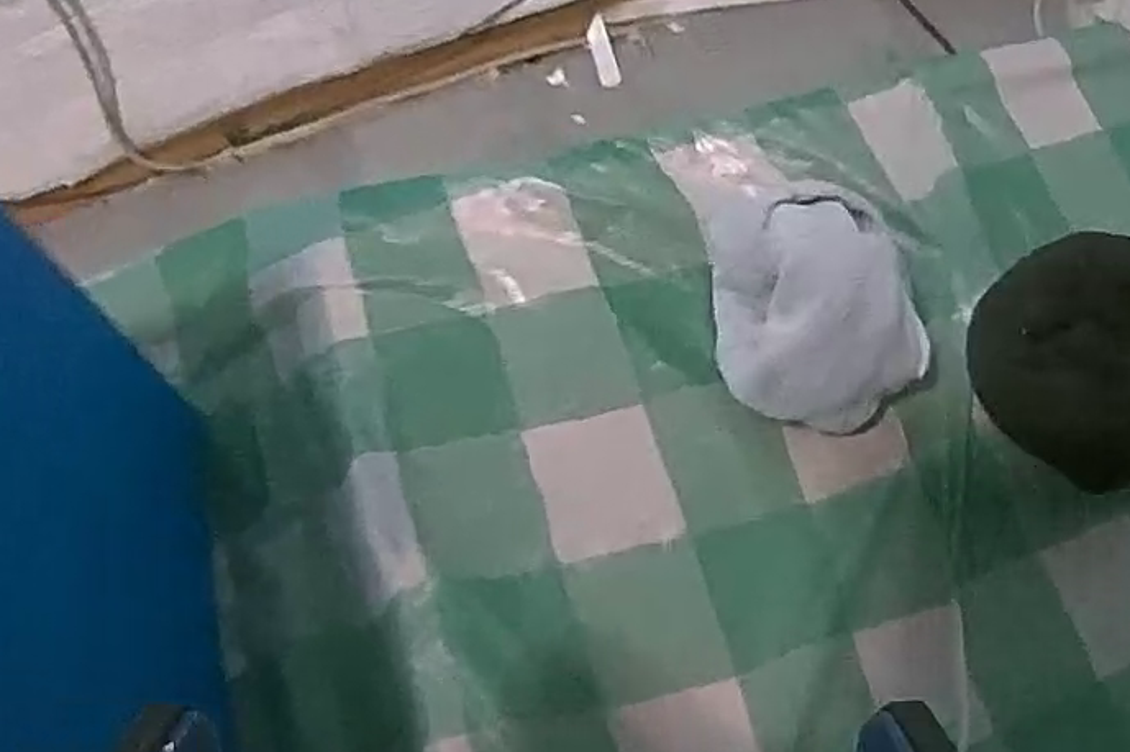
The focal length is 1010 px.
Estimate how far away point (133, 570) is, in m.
0.19
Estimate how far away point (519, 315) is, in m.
0.25
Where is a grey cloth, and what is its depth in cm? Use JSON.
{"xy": [815, 318], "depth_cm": 20.1}
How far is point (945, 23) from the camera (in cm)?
77.7
